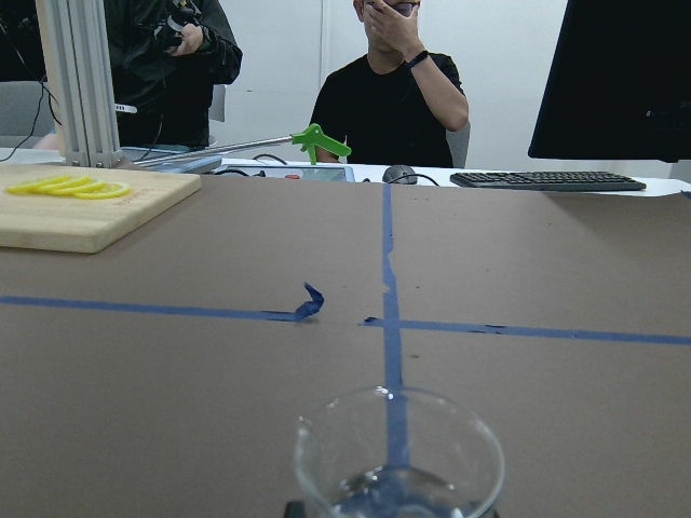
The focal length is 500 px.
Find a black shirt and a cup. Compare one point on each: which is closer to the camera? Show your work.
Black shirt: at (375, 112), depth ≈ 160.9 cm
Cup: at (382, 452), depth ≈ 20.5 cm
Depths: 20.5 < 160.9
Closer: cup
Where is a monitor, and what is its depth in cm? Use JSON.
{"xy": [618, 91], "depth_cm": 70.7}
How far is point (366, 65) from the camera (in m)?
1.616
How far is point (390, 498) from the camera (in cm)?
17.9
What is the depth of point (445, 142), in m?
1.652
